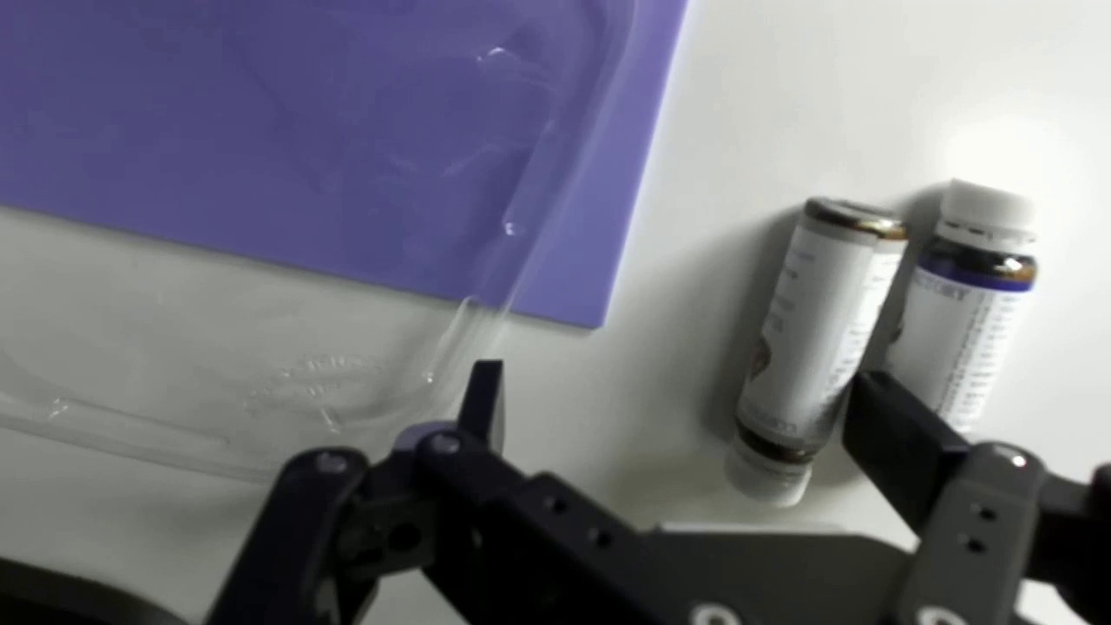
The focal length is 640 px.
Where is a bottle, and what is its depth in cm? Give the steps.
Position in the image: (811, 339)
Edges: (758, 499), (861, 205)
Size in pixels = √((861 - 758)² + (499 - 205)²) = 312 px
True size ≈ 7.7 cm
Depth = focal length · true size / size in pixels = 640 · 7.7 / 312 = 15.8 cm
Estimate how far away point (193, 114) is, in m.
0.157
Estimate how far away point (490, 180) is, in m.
0.159
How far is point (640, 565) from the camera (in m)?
0.078
